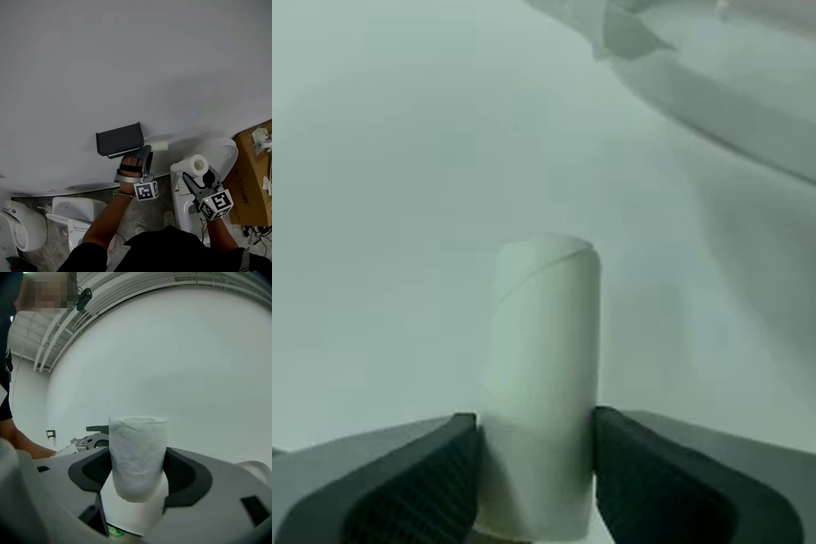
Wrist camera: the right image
The true width of the pale tube located at 546,345 is 40 mm.
